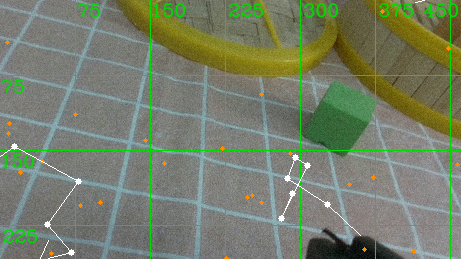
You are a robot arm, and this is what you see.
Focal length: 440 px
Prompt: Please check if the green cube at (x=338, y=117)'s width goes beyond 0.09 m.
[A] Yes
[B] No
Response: B

